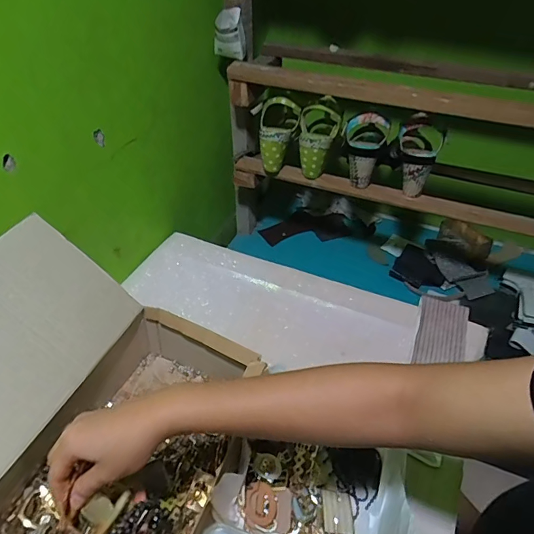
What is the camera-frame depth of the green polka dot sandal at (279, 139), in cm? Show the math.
Edge pixels: (284, 96), (268, 174)
Actual size across the view ≈ 15.8 cm
Apparent size = √((284 − 268)² + (174 − 96)²) = 80 px
Focal length ≈ 430 px
Distance from the camera = focal length × actual size ÷ apparent size = 430 × 15.8 ÷ 80 = 84.9 cm
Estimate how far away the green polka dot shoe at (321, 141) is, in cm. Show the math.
Edge pixels: (332, 109), (304, 177)
Actual size across the view ≈ 14.3 cm
Apparent size = √((332 − 304)² + (177 − 109)²) = 74 px
Distance from the camera = focal length × actual size ÷ apparent size = 430 × 14.3 ÷ 74 = 83.1 cm
